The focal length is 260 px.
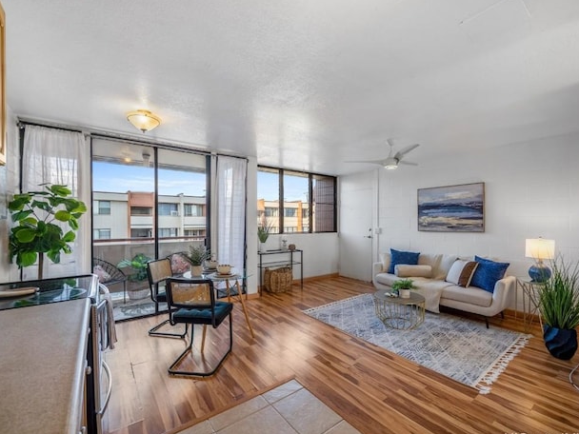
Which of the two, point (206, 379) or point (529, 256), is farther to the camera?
point (529, 256)

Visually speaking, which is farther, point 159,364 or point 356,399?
point 159,364

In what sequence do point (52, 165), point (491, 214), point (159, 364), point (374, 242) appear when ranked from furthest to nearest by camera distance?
point (374, 242)
point (491, 214)
point (52, 165)
point (159, 364)

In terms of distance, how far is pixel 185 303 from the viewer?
8.30 ft

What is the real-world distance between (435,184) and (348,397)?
3.98 m

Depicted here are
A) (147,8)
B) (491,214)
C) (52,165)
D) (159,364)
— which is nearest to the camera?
(147,8)

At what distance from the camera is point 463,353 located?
2.74m

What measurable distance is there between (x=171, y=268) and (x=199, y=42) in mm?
2981

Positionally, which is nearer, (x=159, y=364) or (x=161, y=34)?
(x=161, y=34)

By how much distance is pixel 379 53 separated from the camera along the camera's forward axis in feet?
5.78

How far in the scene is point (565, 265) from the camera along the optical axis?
3464 millimetres

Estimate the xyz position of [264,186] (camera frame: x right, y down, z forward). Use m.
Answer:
(-0.53, -0.66, 5.51)

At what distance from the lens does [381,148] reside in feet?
13.4

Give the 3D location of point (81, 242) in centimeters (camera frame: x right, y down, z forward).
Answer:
(-248, 30, 310)

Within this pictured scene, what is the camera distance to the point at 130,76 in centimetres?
204

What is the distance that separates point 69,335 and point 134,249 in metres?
3.12

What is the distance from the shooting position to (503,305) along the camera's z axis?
11.0 feet

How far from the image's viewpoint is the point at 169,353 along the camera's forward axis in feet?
9.04

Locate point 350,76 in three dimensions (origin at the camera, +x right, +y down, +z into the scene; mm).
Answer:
(478, -1097, 2042)

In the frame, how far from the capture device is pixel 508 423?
6.00 ft

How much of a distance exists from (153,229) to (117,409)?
2.40 m

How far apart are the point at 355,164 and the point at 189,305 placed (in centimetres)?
390

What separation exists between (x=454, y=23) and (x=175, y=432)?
3047 mm
